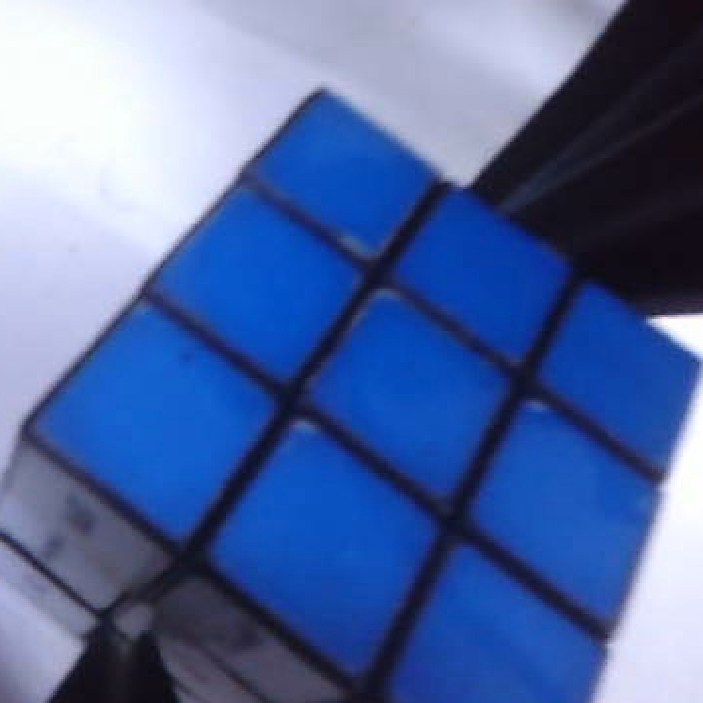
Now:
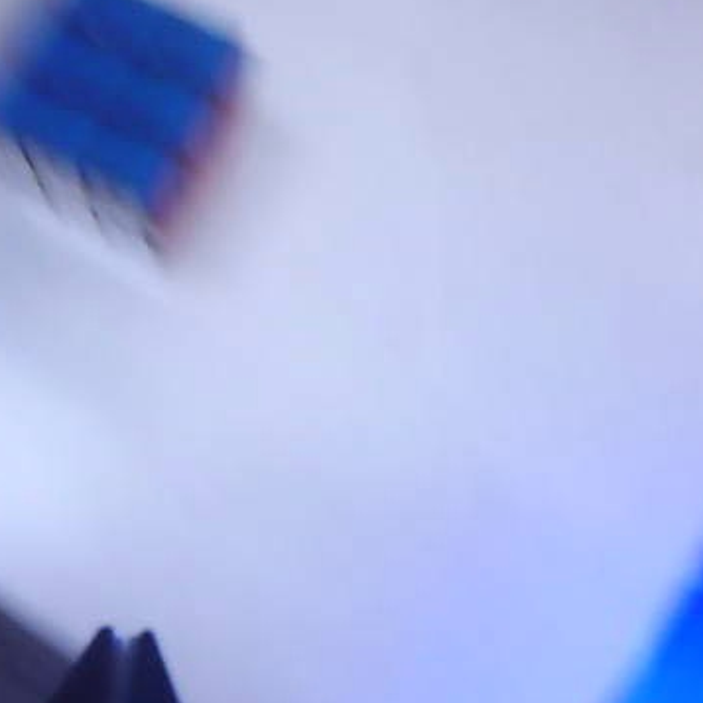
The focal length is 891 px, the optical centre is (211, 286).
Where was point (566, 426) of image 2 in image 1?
out of view
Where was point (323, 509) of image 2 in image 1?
out of view
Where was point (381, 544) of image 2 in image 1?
out of view
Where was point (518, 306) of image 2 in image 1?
out of view
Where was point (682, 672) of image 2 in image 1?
out of view
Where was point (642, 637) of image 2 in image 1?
out of view
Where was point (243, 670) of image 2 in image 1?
out of view
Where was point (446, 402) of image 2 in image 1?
out of view
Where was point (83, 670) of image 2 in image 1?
on the gripper
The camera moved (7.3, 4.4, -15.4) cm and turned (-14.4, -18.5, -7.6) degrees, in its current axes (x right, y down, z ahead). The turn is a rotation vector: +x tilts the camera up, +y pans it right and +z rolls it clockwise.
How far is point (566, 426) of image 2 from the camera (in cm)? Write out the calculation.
Match in image 1: out of view, so can't triangulate
Depth by eye: about 27.9 cm
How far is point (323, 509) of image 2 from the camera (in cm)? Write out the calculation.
Match in image 1: out of view, so can't triangulate
Depth by eye: about 27.0 cm
